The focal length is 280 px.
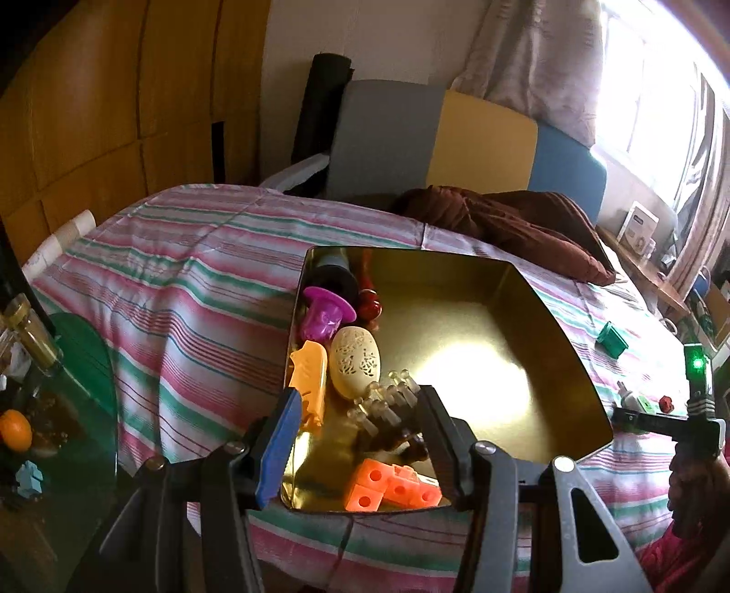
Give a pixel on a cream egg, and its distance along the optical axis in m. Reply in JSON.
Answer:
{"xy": [356, 361], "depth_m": 0.222}

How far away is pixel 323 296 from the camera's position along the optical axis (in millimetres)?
258

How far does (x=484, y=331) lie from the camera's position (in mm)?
320

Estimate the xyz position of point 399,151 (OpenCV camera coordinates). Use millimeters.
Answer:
(151, -610, 887)

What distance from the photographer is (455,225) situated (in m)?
0.519

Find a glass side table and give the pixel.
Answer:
(55,402)

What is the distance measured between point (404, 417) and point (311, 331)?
126mm

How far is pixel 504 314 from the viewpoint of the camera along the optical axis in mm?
346

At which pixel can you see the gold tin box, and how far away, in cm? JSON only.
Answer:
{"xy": [566, 365], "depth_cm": 23.8}

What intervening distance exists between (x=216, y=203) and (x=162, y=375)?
458mm

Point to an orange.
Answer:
(16, 429)

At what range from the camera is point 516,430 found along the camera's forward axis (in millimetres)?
225

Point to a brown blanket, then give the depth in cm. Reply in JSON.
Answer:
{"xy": [511, 224], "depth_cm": 48.9}

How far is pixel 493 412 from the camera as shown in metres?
0.240

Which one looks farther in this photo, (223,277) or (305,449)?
(223,277)

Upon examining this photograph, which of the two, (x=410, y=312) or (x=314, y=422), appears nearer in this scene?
(x=314, y=422)

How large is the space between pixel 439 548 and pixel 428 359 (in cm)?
18.4

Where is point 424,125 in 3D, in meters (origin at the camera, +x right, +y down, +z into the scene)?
(0.240, -0.697, 0.818)

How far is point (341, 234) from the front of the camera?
451 mm

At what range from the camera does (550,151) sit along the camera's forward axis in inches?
28.87

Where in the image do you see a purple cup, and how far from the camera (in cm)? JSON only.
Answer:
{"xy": [326, 315], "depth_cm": 25.4}

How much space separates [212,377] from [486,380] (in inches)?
10.76

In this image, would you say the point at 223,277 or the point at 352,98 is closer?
the point at 223,277
